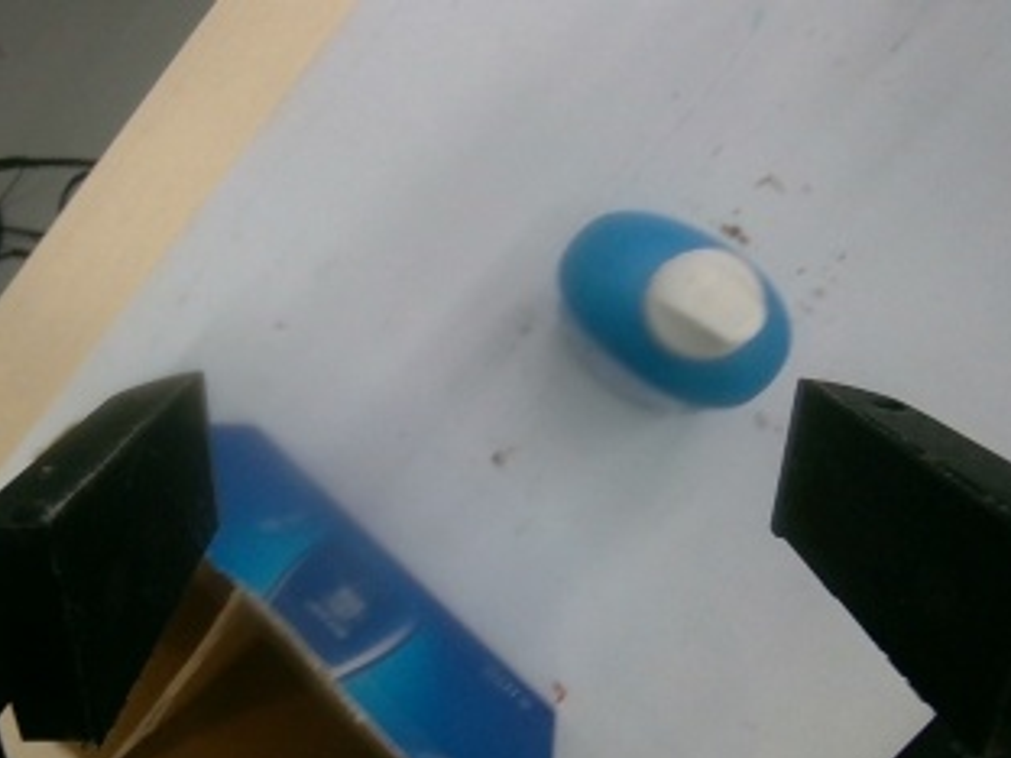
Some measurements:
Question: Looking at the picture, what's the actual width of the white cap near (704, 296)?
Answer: around 3.2 cm

